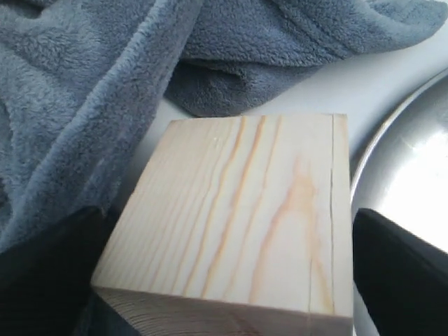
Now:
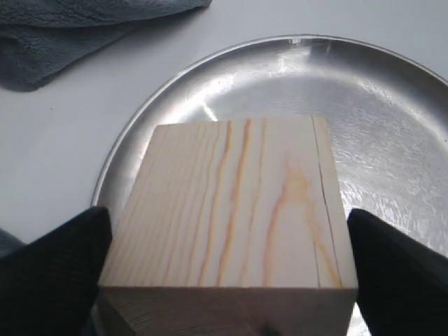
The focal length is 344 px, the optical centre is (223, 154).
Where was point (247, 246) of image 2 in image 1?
moved
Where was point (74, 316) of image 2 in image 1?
on the gripper
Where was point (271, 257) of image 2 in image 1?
moved
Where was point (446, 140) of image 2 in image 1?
out of view
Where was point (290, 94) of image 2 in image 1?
out of view
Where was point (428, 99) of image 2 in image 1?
out of view
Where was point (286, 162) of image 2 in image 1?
moved
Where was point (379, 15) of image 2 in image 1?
out of view
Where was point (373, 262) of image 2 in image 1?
on the gripper
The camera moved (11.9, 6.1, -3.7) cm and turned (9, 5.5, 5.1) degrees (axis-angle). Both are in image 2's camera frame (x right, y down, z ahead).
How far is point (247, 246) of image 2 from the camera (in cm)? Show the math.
Same point in image 1: it moved, so can't triangulate
Estimated depth: about 9.0 cm
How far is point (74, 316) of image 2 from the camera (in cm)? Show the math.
Same point in image 1: it moves with the camera, so can't triangulate
Estimated depth: about 9.3 cm
